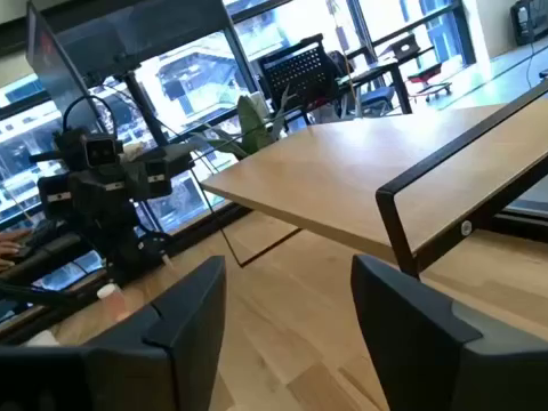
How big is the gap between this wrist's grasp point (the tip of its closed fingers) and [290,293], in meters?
0.357

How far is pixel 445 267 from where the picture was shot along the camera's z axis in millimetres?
391

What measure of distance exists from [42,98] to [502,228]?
9.928ft

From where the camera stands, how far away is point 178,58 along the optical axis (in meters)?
2.818

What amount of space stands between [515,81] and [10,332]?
386.5 cm

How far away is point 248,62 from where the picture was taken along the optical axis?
9.930ft

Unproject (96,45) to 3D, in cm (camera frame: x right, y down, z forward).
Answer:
(-122.6, -110.7, 248.4)

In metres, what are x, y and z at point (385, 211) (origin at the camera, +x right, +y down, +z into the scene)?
(0.051, 0.003, 0.172)

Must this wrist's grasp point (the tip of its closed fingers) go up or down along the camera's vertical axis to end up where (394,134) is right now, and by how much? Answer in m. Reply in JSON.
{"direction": "up", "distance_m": 0.088}

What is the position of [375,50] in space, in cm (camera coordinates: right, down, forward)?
(91.4, -140.5, 338.2)

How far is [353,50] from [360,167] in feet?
11.179

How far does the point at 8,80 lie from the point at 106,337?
125.45 inches

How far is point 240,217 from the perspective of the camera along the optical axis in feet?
2.610

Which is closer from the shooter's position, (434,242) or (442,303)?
(442,303)

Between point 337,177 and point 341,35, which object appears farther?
point 341,35

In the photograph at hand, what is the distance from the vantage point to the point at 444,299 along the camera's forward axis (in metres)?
0.076

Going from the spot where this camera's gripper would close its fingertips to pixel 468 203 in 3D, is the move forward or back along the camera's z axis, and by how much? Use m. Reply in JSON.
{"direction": "forward", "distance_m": 0.084}

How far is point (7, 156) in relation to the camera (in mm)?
2591

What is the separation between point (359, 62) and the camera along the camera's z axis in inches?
133.73

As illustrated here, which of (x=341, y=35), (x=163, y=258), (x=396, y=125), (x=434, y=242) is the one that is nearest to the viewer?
(x=434, y=242)

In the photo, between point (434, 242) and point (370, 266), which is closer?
point (370, 266)

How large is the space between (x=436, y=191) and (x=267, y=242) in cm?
41.9

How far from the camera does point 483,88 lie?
3.398m

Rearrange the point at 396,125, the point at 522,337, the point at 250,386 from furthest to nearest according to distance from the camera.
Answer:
the point at 396,125
the point at 250,386
the point at 522,337

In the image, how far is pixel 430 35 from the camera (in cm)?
362.6

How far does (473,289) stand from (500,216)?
0.111m

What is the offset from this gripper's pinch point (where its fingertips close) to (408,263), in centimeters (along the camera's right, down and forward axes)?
(5.7, 0.8, 6.6)
